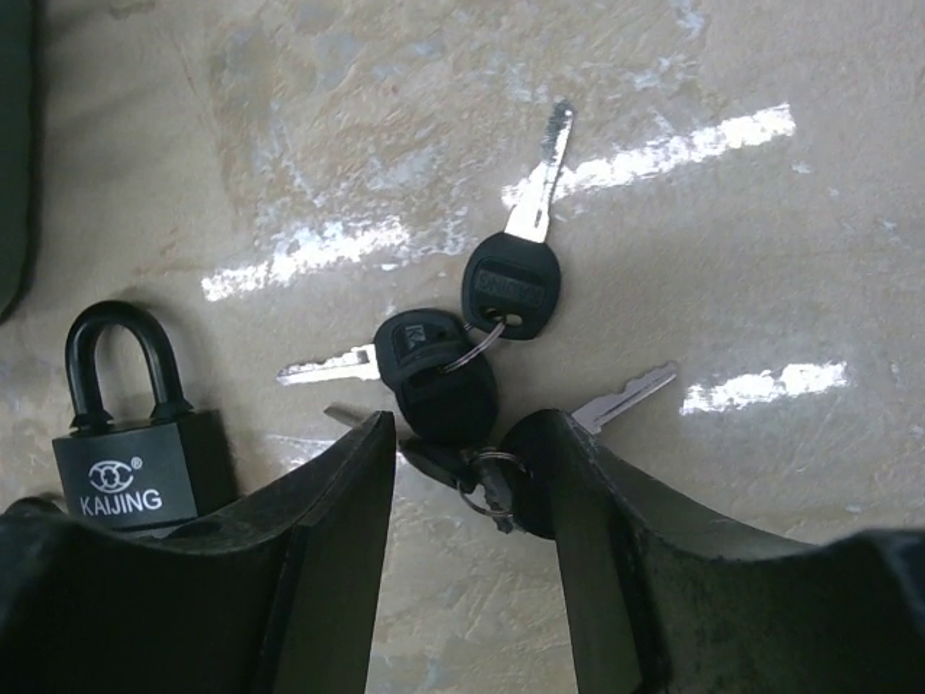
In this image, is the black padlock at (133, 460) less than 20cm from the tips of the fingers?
yep
